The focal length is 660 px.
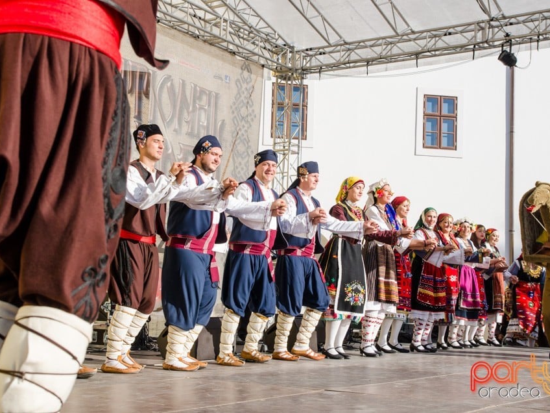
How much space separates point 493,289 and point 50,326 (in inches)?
350

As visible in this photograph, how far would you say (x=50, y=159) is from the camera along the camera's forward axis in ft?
3.59

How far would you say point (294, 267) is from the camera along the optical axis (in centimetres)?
536

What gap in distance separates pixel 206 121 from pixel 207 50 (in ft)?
2.84

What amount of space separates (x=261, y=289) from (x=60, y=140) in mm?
3927

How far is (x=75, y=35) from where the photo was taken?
3.81 ft

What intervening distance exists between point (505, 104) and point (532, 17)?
5126 millimetres

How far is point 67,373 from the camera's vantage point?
1046mm

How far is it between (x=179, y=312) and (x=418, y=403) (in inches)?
70.6

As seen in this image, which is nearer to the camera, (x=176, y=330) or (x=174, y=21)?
(x=176, y=330)

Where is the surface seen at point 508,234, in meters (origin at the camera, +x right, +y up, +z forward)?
(4.45, -0.54, 12.58)

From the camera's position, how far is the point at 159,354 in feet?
18.8

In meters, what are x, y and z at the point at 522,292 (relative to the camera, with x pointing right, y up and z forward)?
(3.45, -1.20, 9.19)

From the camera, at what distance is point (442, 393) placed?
3.38 meters

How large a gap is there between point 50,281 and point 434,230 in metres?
7.00

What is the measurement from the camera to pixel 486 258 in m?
8.57

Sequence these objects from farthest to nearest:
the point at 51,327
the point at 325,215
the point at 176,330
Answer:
the point at 325,215
the point at 176,330
the point at 51,327

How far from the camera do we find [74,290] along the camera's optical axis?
106cm

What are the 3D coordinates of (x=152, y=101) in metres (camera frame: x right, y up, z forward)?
(-1.43, 1.22, 7.62)

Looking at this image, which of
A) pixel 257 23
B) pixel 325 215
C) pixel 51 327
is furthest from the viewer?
pixel 257 23

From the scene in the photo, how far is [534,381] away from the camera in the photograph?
4076mm

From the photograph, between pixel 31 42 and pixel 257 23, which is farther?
pixel 257 23

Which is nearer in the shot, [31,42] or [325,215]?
[31,42]
